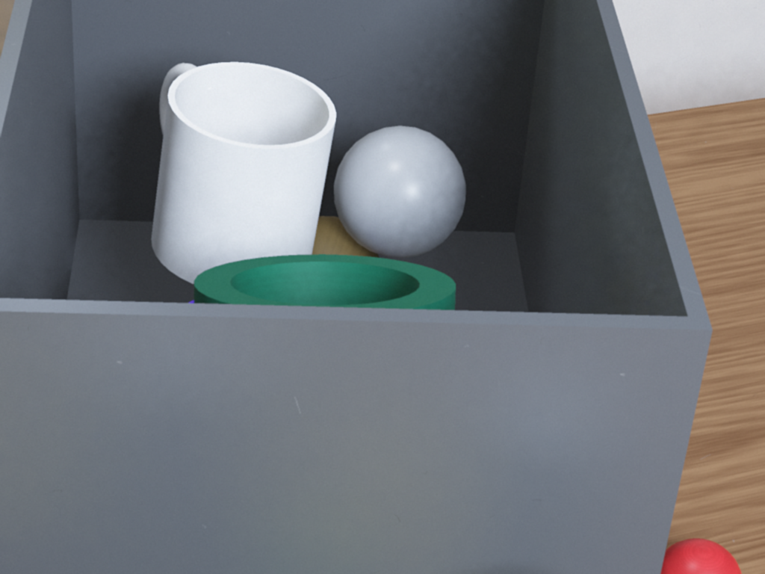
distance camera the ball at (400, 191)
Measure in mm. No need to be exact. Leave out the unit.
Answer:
911
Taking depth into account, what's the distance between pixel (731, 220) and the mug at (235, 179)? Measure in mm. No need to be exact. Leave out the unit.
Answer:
363
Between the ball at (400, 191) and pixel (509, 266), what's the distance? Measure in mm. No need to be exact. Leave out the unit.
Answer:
143
